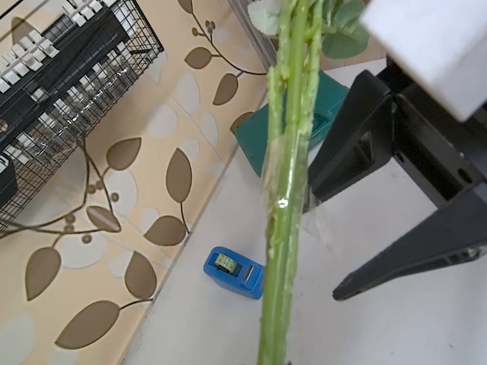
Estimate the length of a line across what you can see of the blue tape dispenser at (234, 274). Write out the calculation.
Real span ≈ 5.8 cm
Edges: (228, 289), (243, 256)
Span in the image = √((243 - 228)² + (289 - 256)²) = 36 px
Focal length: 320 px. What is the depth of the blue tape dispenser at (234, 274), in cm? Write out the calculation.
Distance = focal length × real span / span in the image = 320 × 5.8 / 36 = 51.6 cm
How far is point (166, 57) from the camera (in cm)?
69.3
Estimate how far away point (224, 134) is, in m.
0.824
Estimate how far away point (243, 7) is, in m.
0.828
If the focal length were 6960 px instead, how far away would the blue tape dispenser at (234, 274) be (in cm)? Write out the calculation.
Distance = focal length × real span / span in the image = 6960 × 5.8 / 36 = 1121.3 cm
